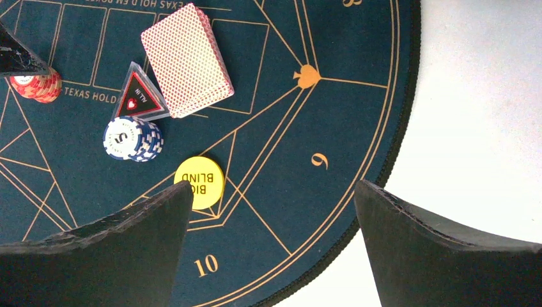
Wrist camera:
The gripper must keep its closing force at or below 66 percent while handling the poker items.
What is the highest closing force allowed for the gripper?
66 percent

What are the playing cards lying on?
A dark poker mat

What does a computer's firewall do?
Filters network traffic

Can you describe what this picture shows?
A gripper is held over a dark poker mat with a deck of cards, poker chips, a triangular marker and a round button on it.

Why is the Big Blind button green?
The Big Blind button is actually yellow, not green.

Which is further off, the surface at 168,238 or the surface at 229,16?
The surface at 229,16

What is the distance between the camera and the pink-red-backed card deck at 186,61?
About 26 centimeters

